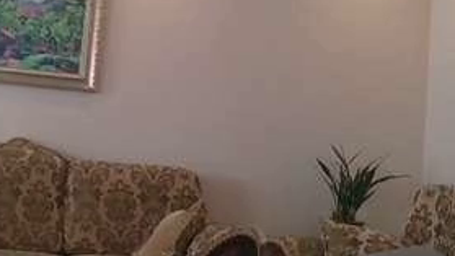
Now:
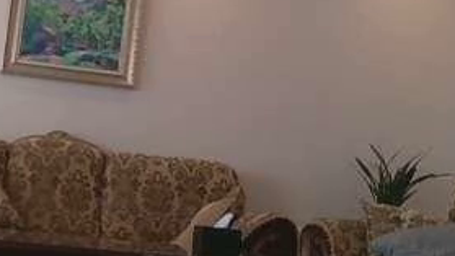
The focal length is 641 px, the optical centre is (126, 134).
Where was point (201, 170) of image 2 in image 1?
[163, 177]
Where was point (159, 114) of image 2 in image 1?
[121, 118]
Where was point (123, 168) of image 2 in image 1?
[85, 177]
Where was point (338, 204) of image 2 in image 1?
[300, 203]
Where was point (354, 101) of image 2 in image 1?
[316, 100]
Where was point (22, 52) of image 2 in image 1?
out of view
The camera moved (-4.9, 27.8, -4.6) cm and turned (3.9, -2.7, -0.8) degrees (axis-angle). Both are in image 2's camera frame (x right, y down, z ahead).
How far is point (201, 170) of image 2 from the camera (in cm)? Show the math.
In image 1: (163, 177)
Lens distortion: small
Corrected for the turn = (163, 177) rotated by (-3.9, 2.7, 0.8) degrees = (193, 222)
Shift in y = 222 - 170 = 52 px
Pixels from centre = 222 - 134 = 88 px
Depth = (focal length * move down - pixels from centre * move ahead) / shift = (641 * 27.8 - 88 * (-4.6)) / 52 = (17819.8 - (-404.8)) / 52 = 18224.6 / 52 = 350.5 cm
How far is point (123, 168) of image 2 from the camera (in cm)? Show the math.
In image 1: (85, 177)
Lens distortion: small
Corrected for the turn = (85, 177) rotated by (-3.9, 2.7, 0.8) degrees = (114, 221)
Shift in y = 221 - 168 = 53 px
Pixels from centre = 221 - 134 = 87 px
Depth = (focal length * move down - pixels from centre * move ahead) / shift = (641 * 27.8 - 87 * (-4.6)) / 53 = (17819.8 - (-400.2)) / 53 = 18220 / 53 = 343.8 cm
